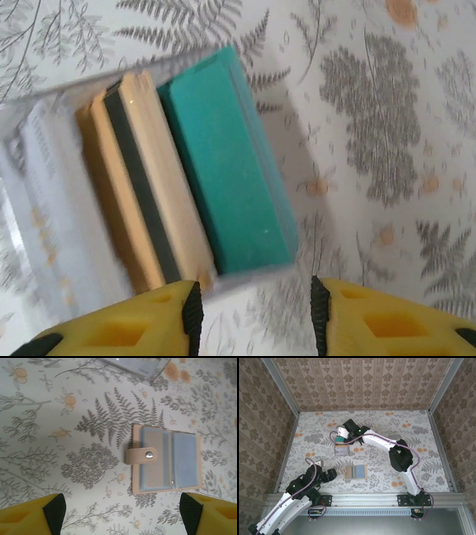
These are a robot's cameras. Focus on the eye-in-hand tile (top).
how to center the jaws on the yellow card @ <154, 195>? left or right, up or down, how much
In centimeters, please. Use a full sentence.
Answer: In the wrist camera view, aligning the jaws with the yellow card @ <154, 195> takes a move of 4.1 cm to the left and 0.5 cm up.
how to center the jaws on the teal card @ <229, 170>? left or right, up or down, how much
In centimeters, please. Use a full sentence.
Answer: In the wrist camera view, aligning the jaws with the teal card @ <229, 170> takes a move of 1.0 cm to the left and 1.3 cm up.
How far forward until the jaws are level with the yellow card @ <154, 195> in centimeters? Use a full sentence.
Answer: The approach-axis offset between the TCP and the yellow card @ <154, 195> is 4.7 cm.
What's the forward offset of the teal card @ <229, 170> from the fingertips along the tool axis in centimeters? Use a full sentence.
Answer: Depth-wise, along the approach, the teal card @ <229, 170> lies in front of the fingers by 5.5 cm.
